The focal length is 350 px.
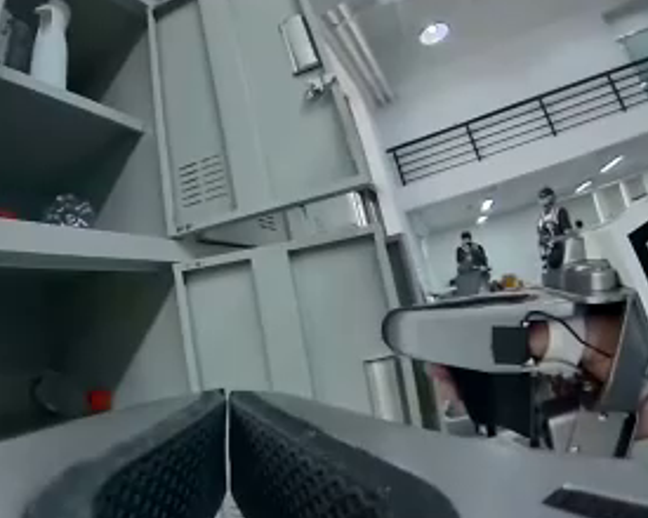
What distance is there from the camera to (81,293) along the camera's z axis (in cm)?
52.4

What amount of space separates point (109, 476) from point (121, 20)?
69.0cm

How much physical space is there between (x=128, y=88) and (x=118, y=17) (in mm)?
130

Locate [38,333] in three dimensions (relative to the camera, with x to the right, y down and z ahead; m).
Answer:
(-0.539, 0.160, 0.541)

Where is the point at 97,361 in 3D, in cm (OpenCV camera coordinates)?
(-36.1, 17.9, 49.7)

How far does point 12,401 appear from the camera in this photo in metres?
0.47

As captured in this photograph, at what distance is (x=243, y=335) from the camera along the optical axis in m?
0.41

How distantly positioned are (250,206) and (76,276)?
386mm

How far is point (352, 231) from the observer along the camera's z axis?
0.42 m

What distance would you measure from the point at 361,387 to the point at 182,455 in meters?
0.35

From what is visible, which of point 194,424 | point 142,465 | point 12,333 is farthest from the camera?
point 12,333

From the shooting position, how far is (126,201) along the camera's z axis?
0.49 metres

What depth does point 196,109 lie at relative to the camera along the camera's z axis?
452 millimetres

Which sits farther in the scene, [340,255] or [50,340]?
[50,340]

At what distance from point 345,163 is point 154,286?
30.3 centimetres

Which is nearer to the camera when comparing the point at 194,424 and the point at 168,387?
the point at 194,424

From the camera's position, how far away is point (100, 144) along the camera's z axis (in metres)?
0.49

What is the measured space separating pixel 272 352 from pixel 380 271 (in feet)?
0.51

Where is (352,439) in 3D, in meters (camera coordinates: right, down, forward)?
(0.008, 0.044, 0.084)

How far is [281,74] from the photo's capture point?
43.4cm

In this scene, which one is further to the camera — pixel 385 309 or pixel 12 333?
pixel 12 333

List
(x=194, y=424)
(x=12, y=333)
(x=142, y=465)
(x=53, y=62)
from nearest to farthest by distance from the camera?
1. (x=142, y=465)
2. (x=194, y=424)
3. (x=53, y=62)
4. (x=12, y=333)

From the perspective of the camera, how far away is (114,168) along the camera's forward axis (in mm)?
510
